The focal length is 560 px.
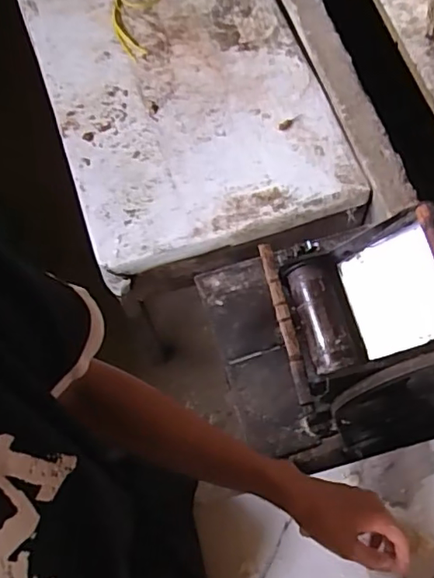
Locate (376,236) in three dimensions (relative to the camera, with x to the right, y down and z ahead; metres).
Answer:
(0.208, -0.066, 0.710)

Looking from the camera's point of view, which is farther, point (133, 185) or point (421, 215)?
point (133, 185)

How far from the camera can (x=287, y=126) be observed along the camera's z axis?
1.14m

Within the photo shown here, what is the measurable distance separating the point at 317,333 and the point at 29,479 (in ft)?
1.45

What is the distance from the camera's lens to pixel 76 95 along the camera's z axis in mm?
1200

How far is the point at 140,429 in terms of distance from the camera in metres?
0.47

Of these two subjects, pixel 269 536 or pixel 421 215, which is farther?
pixel 421 215

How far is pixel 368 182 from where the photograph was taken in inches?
41.99

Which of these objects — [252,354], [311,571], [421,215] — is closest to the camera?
[311,571]

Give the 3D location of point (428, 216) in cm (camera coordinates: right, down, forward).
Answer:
(25.4, -8.5, 65.3)

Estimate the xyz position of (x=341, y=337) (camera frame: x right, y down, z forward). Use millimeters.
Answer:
(157, 62, 683)

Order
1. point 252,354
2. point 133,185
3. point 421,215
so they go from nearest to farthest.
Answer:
point 421,215 < point 252,354 < point 133,185

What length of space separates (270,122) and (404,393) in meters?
0.68

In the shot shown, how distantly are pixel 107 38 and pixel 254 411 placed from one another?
862 mm

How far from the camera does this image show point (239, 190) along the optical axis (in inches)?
42.73

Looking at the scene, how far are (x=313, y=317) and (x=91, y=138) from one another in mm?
669

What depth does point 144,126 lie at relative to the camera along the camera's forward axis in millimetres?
1161

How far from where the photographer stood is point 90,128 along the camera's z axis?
1167 millimetres

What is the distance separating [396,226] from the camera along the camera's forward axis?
2.298 feet

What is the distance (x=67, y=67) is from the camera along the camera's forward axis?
1227 mm

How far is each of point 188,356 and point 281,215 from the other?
60.7 centimetres

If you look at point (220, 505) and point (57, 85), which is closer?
point (220, 505)

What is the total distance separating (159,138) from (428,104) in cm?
55.0
